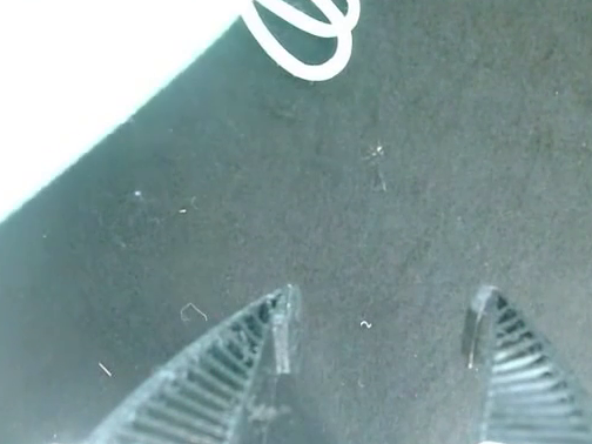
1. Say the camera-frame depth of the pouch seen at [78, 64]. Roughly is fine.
I'd estimate 24 cm.
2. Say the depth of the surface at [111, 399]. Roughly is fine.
I'd estimate 26 cm.
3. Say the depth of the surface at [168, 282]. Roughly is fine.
I'd estimate 25 cm.
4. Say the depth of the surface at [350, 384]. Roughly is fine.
I'd estimate 25 cm.
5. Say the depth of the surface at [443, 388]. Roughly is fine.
I'd estimate 24 cm.
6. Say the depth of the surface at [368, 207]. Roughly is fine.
I'd estimate 24 cm.
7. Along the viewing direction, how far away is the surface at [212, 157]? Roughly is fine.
I'd say 24 cm.
